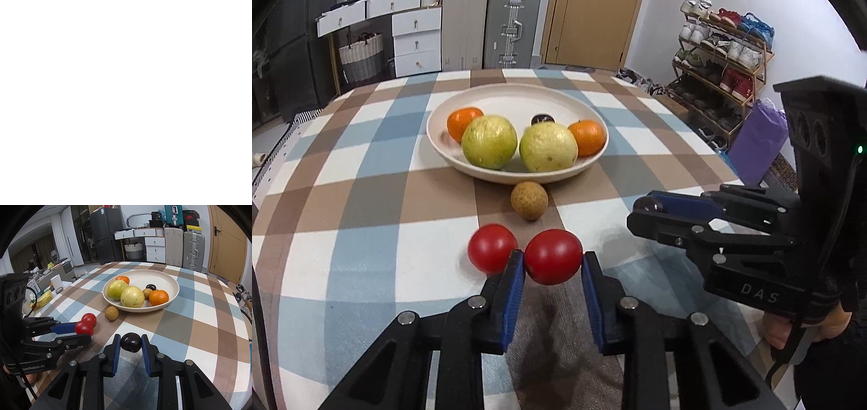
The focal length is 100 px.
Given the plate near <176, 287> and the surface at <74, 305>, return the one farther from the camera.
Answer: surface at <74, 305>
What's the depth to the dark plum near <151, 287> (cm)? Leave out the unit.
Answer: 22.0
From this vantage point, how far off is the surface at <156, 311> (cm)? Leave out the unit.
Answer: 19.7
